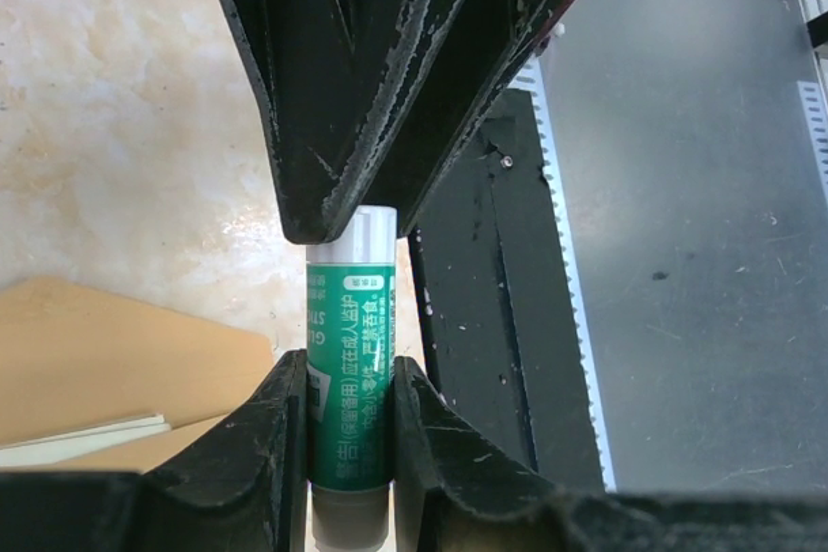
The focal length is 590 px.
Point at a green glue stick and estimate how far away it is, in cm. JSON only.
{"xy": [350, 263], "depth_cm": 11.9}
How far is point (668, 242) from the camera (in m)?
0.464
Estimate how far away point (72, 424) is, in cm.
27.5
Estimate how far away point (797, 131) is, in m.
0.572
